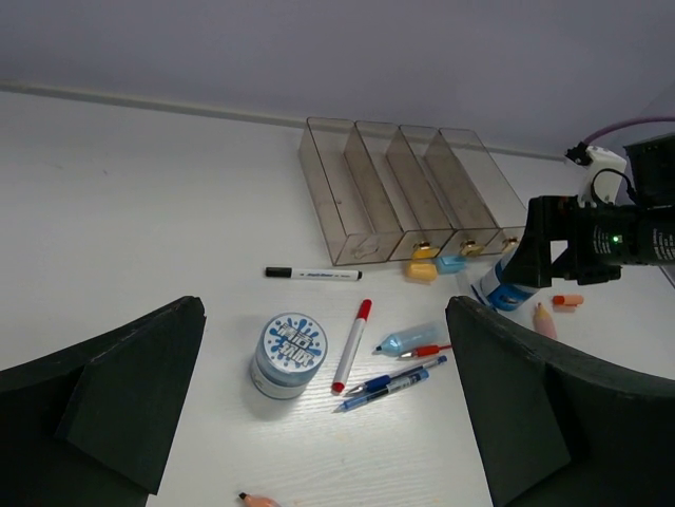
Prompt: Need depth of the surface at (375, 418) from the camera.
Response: 43.1 cm

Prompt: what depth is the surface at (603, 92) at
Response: 79.1 cm

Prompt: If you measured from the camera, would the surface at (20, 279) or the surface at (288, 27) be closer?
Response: the surface at (20, 279)

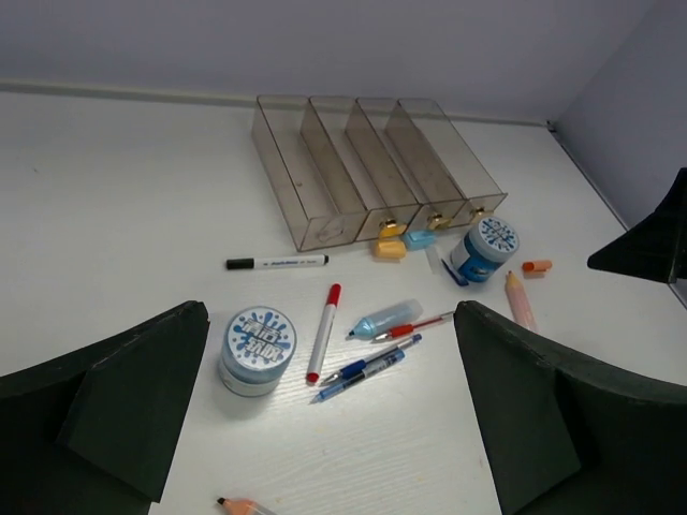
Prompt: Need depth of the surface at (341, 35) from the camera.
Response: 63.8 cm

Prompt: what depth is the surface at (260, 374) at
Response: 35.5 cm

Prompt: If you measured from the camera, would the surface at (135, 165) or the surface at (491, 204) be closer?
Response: the surface at (135, 165)

